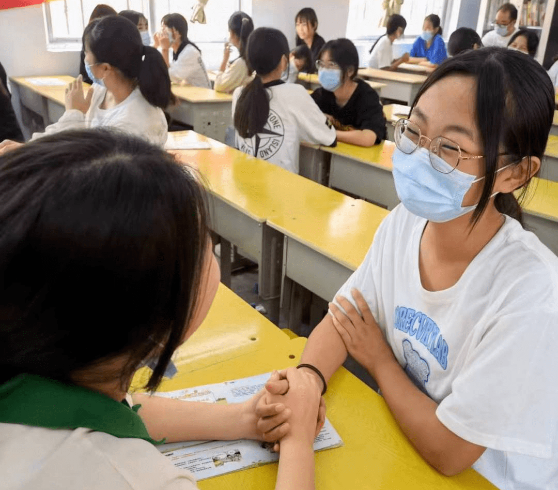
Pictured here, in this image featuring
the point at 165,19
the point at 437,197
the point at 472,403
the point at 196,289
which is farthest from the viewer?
the point at 165,19

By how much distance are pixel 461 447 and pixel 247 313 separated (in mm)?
587

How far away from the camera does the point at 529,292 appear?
0.80 m

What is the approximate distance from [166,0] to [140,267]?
635 cm

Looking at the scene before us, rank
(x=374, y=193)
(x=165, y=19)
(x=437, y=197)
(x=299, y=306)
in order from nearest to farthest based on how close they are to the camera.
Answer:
(x=437, y=197) → (x=299, y=306) → (x=374, y=193) → (x=165, y=19)

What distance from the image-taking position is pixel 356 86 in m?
3.12

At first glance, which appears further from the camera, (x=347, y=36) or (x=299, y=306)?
(x=347, y=36)

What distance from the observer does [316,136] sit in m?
2.84

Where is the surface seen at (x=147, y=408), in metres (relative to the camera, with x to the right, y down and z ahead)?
(-0.21, 0.27, 0.85)

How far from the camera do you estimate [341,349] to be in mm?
1075

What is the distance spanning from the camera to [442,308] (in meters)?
0.94

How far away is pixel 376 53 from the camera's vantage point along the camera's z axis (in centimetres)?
714

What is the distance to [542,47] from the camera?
249 inches

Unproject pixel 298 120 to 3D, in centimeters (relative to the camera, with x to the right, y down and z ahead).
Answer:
(10, -67, 280)

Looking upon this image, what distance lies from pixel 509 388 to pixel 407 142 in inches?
18.8

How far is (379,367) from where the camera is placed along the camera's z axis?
1.02m

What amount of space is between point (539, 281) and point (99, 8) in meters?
4.29

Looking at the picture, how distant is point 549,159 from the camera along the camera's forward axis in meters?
3.15

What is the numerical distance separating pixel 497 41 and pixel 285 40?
515 centimetres

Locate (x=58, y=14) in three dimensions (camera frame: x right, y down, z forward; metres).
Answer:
(-2.33, -2.44, 5.52)

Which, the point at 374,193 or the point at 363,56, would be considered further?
the point at 363,56

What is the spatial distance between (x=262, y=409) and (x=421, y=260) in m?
0.42
